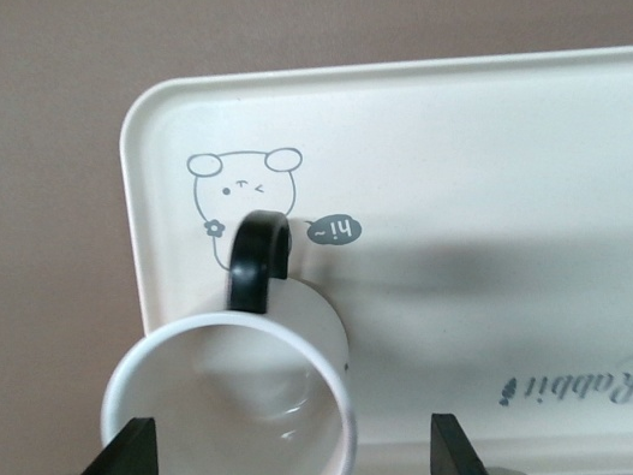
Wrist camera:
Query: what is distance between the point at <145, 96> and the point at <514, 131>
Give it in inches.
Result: 7
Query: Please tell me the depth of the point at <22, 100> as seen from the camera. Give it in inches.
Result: 10
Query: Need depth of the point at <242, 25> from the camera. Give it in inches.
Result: 9
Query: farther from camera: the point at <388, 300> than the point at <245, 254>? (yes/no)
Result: yes
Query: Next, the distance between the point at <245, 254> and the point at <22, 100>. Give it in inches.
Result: 6
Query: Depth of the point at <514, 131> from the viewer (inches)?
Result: 9
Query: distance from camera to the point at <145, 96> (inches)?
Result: 9
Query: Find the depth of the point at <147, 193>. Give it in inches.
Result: 10
